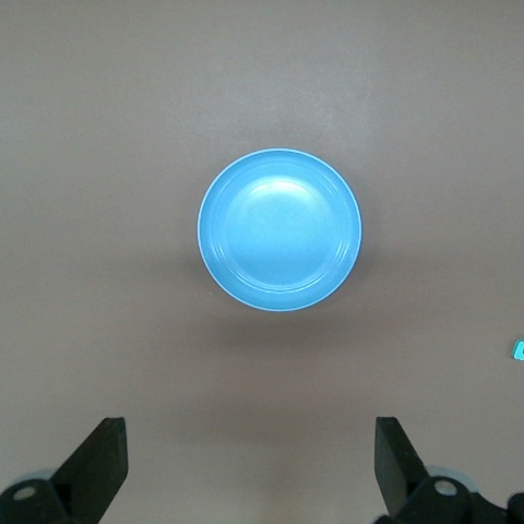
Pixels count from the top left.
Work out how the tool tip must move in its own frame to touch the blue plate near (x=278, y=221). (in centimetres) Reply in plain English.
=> Looks like 1.0 centimetres to the right, 8.7 centimetres up and 37.0 centimetres forward.
